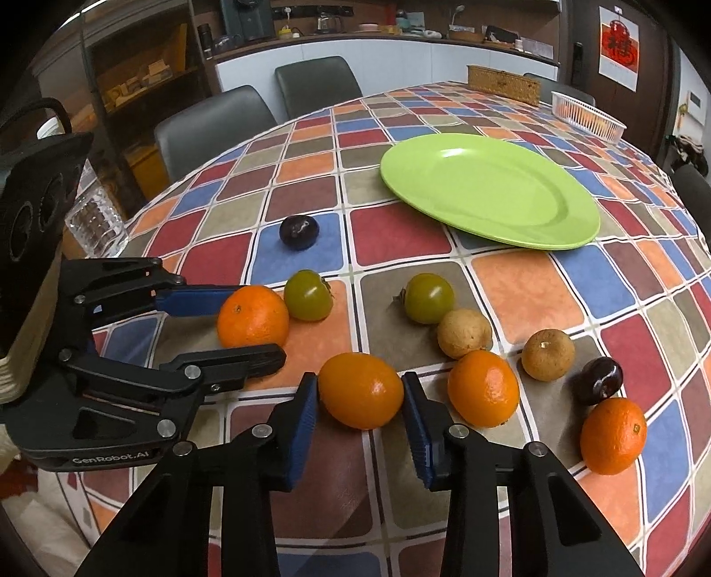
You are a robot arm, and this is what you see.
depth from camera for the smoother orange @ [361, 391]
Answer in mm. Answer: 100
How much further from the lens than the spot at [453, 193] is the spot at [464, 112]? Answer in mm. Answer: 201
depth from camera for the spot at [504, 439]
Answer in mm. Answer: 104
distance from camera to the spot at [367, 163]? Answer in mm. Answer: 274
